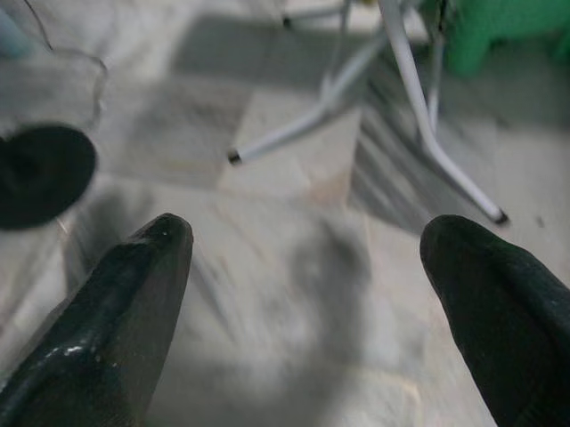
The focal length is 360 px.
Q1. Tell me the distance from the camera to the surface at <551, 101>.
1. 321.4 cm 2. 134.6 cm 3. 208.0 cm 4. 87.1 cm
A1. 4.

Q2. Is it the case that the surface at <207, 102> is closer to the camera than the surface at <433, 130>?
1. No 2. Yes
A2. 1.

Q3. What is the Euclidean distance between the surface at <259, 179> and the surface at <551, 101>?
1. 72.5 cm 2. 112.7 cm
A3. 1.

